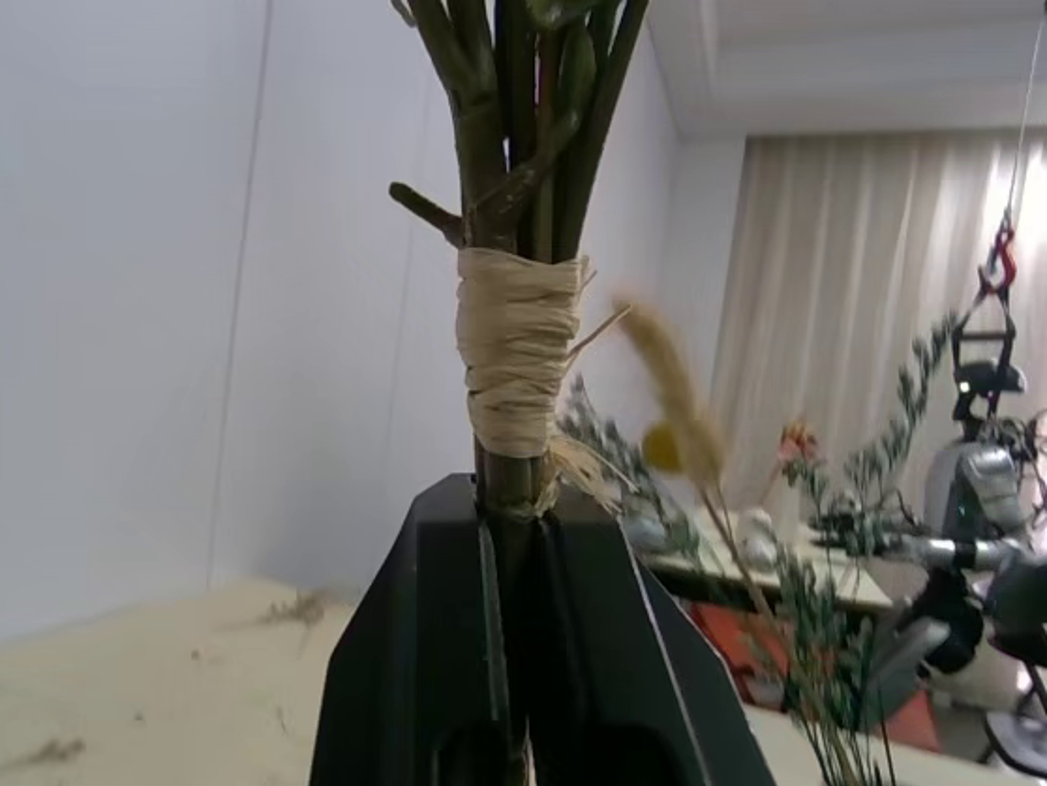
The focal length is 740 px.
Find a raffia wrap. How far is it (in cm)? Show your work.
Location: (520, 355)
Endpoints: (508, 456), (523, 257)
Apparent span = √((523 − 508)² + (456 − 257)²) = 200 px
Physical span ≈ 2.0 cm
Depth = focal length × physical span / apparent span = 740 × 2.0 / 200 = 7.4 cm
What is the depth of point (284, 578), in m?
0.87
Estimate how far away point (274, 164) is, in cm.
76.2
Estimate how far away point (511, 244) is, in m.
0.07
